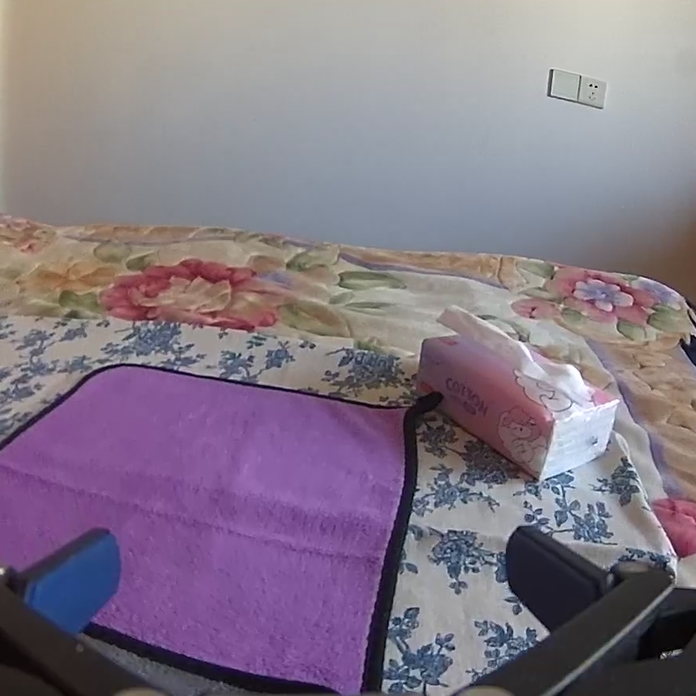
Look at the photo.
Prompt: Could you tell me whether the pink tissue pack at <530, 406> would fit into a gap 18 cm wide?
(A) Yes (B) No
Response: A

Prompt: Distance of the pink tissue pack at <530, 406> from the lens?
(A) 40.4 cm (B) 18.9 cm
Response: A

